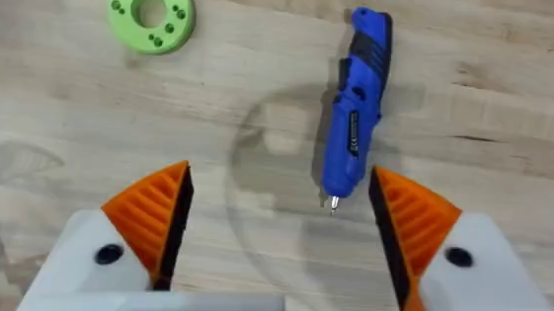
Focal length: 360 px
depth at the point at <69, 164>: 42.0 cm
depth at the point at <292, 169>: 42.6 cm
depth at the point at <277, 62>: 41.2 cm
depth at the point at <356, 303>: 44.7 cm
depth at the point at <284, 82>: 41.5 cm
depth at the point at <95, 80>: 41.0 cm
